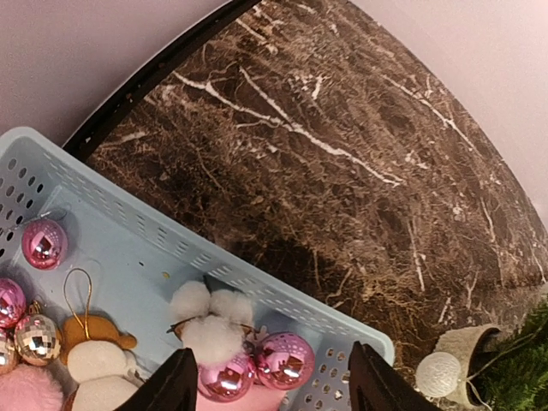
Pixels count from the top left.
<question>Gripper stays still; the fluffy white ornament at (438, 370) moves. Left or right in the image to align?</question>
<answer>Left</answer>
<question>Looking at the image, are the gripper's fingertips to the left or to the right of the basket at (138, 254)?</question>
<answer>Right</answer>
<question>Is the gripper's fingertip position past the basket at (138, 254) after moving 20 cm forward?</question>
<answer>Yes</answer>
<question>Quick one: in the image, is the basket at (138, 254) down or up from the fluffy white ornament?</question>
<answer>Up</answer>
